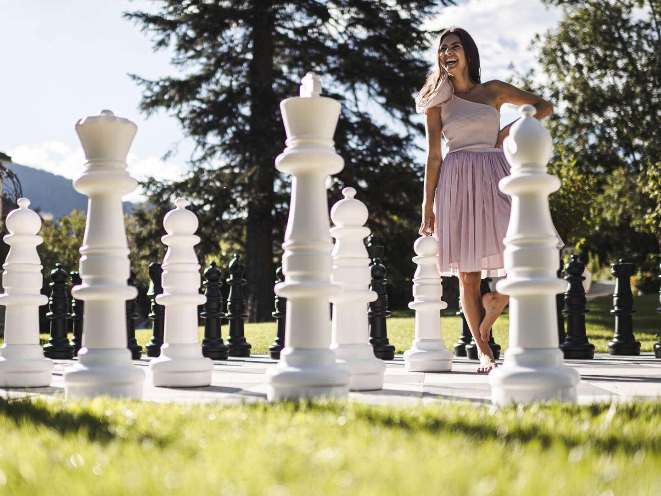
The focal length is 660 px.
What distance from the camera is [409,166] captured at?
1855 centimetres

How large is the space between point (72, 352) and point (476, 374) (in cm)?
373

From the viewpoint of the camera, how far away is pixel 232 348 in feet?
19.0

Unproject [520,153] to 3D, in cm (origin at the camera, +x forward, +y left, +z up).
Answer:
(253, -73, 36)

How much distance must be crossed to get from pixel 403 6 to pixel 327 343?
711 inches

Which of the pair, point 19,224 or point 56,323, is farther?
point 56,323

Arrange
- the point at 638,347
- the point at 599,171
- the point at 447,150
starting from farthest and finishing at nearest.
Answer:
the point at 599,171
the point at 638,347
the point at 447,150

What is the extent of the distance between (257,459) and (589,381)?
96.6 inches

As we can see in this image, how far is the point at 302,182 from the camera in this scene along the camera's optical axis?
2.63 meters

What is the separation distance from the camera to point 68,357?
5.84m

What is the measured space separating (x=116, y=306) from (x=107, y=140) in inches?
27.9

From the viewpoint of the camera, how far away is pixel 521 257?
2498 millimetres

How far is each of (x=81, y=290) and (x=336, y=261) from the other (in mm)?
1203

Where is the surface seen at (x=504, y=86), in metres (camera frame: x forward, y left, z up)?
(4.35, -1.14, 1.06)

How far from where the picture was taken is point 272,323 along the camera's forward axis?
582 inches

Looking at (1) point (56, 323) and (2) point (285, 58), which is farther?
(2) point (285, 58)

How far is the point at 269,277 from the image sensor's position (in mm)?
17328

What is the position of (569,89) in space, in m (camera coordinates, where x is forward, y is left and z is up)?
(25.47, -9.22, 6.09)

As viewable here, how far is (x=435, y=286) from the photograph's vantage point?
4.33 metres

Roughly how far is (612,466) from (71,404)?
1815 mm

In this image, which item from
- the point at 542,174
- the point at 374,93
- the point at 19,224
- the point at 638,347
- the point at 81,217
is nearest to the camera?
the point at 542,174

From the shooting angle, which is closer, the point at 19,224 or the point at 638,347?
the point at 19,224

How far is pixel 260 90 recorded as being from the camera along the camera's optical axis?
17297 millimetres
